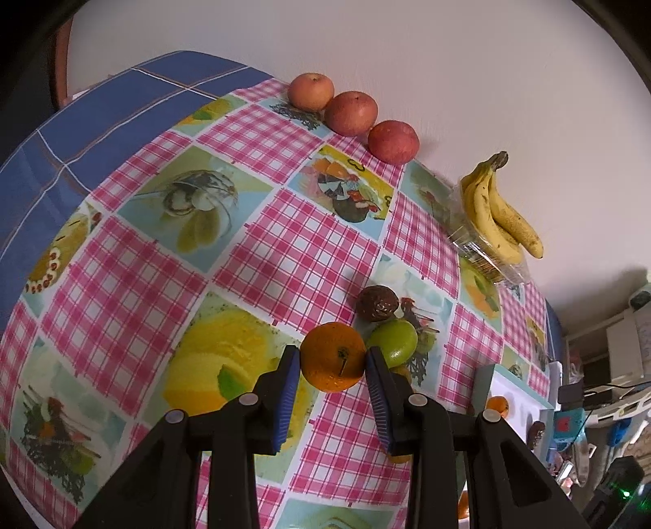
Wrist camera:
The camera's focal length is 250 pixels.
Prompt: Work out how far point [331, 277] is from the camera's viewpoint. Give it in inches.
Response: 9.2 inches

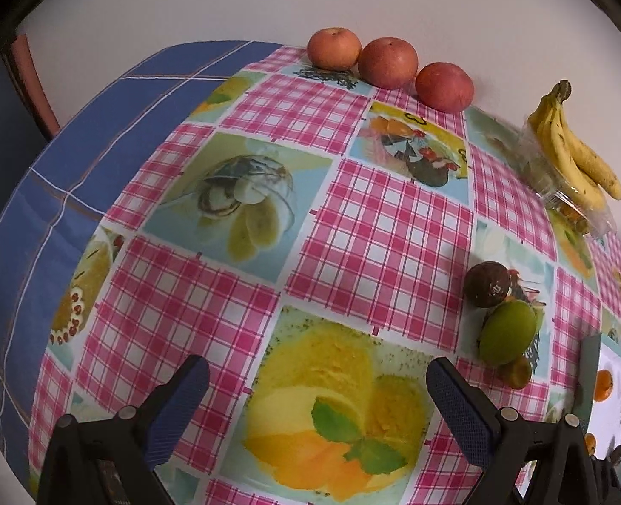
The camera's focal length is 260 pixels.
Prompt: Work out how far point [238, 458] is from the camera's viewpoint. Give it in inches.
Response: 4.4 inches

